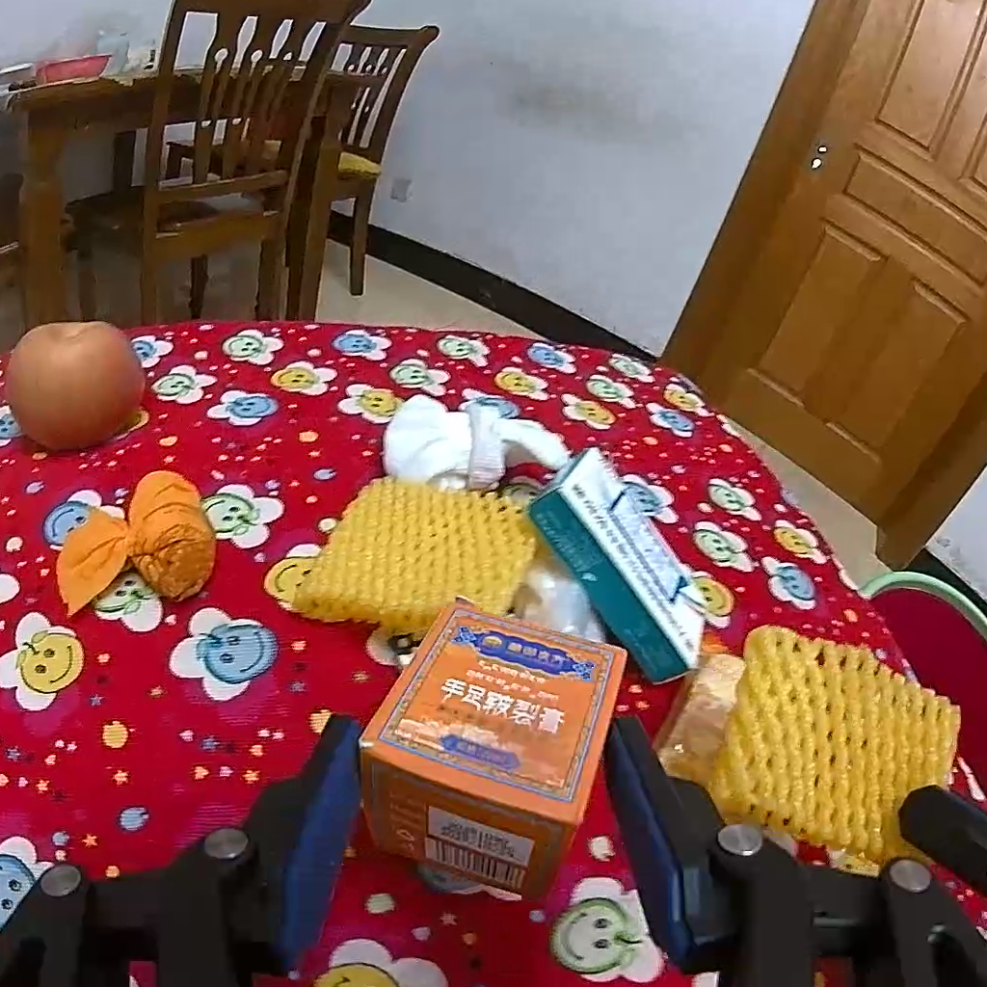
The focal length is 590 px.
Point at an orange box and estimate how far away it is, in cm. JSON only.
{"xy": [479, 759], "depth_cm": 10.7}
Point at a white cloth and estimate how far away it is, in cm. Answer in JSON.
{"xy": [437, 445], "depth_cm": 25.9}
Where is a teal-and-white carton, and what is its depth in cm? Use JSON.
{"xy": [592, 520], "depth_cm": 20.9}
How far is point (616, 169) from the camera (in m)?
1.393
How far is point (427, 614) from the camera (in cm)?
19.6
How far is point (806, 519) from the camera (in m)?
0.369
